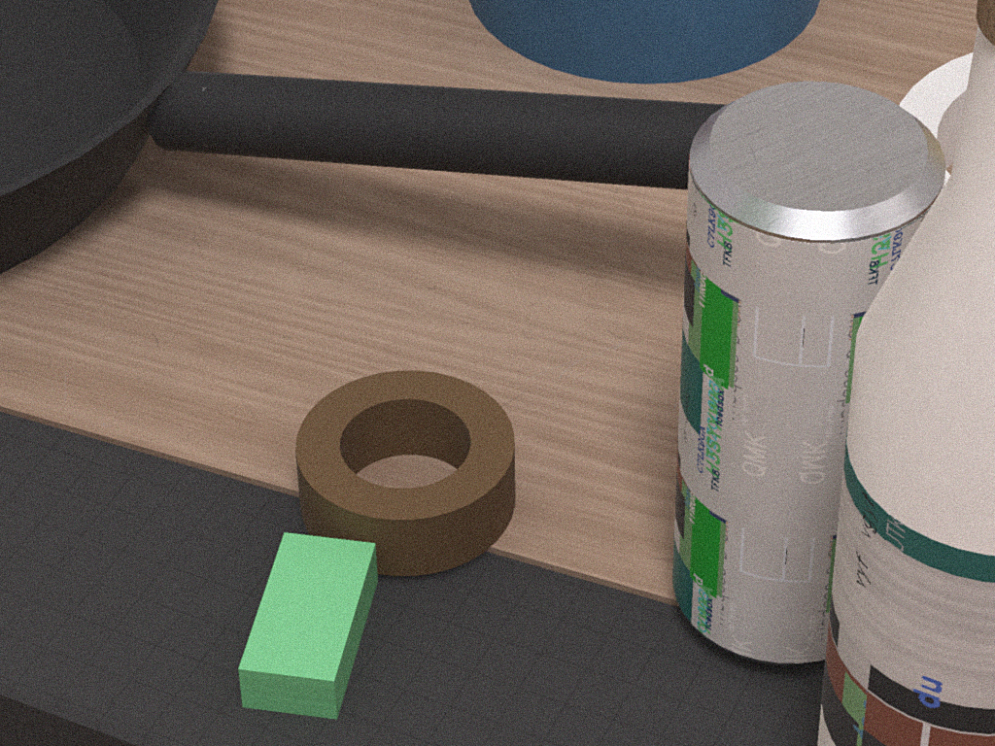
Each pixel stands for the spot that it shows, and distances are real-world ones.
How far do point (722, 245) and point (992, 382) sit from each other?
9.2cm

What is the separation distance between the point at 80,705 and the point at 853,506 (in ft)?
0.668

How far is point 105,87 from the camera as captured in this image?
0.816 m

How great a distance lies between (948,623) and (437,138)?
9.30 inches

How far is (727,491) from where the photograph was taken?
61.3 centimetres

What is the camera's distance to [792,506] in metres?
0.608

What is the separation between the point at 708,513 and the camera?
2.041 ft

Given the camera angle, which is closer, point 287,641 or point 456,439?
point 287,641

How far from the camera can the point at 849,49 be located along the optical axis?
833 millimetres

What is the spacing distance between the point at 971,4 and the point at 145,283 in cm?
27.3

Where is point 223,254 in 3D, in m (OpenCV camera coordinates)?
(-0.075, -0.033, 0.764)

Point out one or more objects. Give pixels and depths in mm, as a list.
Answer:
- block (309, 626): 643 mm

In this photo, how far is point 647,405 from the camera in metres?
0.715

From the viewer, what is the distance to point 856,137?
57.7cm

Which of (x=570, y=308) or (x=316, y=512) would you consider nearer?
(x=316, y=512)

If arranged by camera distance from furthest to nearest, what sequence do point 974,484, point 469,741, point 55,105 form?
1. point 55,105
2. point 469,741
3. point 974,484

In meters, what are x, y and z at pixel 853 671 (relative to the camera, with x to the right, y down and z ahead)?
(0.072, 0.060, 0.559)

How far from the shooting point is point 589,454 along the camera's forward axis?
0.702 meters
